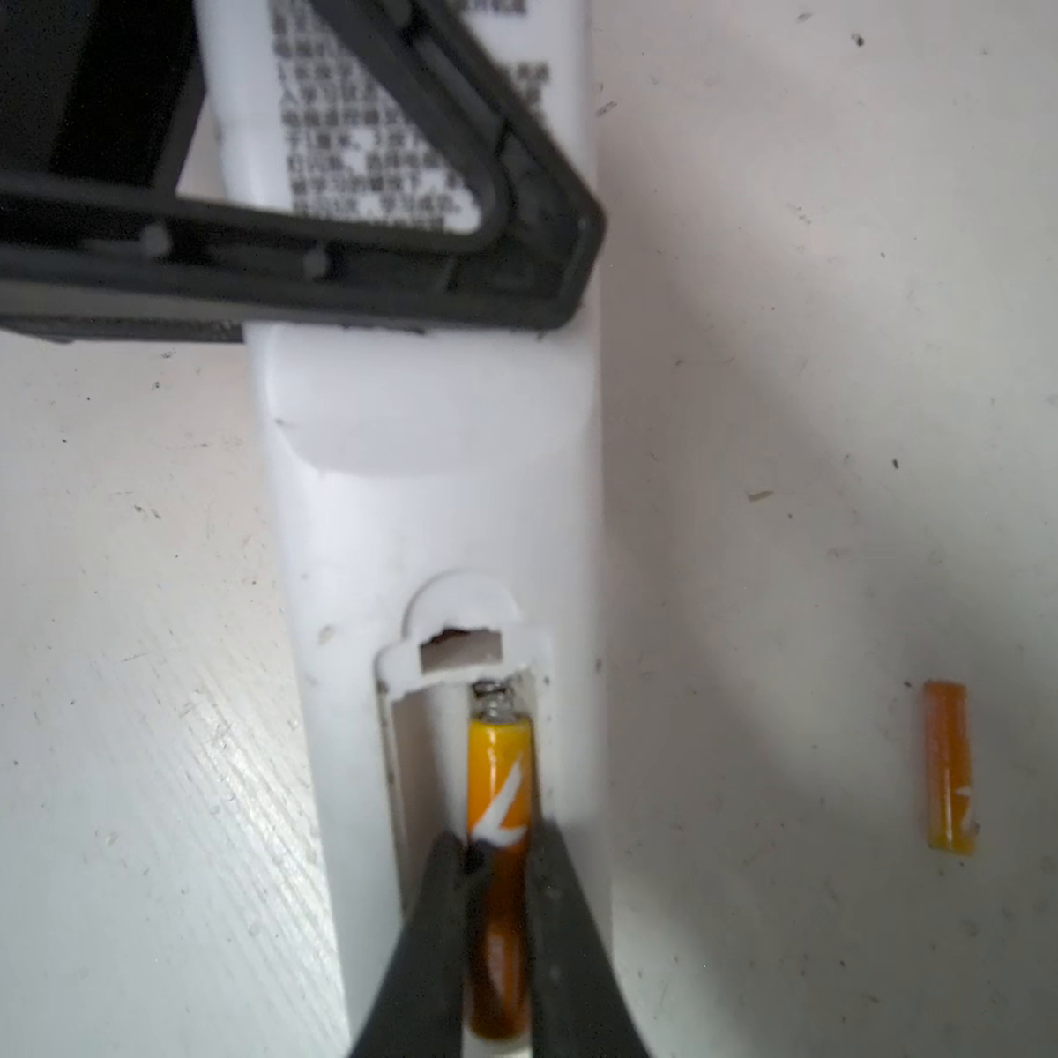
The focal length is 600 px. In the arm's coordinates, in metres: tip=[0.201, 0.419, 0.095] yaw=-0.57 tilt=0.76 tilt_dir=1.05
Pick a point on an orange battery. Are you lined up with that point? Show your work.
Orange battery: pixel (944, 696)
Going straight down, the gripper lands at: (491, 859)
Error right in the picture ≈ 0.127 m
Error up in the picture ≈ 0.024 m
Picture right, in the arm's axes = (cos(yaw), sin(yaw)) = (cos(-0.57), sin(-0.57)) = (0.842, -0.540)
Picture up, in the arm's axes = (-sin(yaw), cos(yaw)) = (0.540, 0.842)
Move = error right × picture right + error up × picture up = 0.127 × (0.842, -0.540) + 0.024 × (0.540, 0.842) = (0.120, -0.048) m
Goal = tip + move = (0.201, 0.419) + (0.120, -0.048) = (0.321, 0.371) m
Length of the move = √(0.120² + (-0.048)²) = 0.129 m
Lined up (within 0.02 m)? 0.129 ≥ 0.02, so no
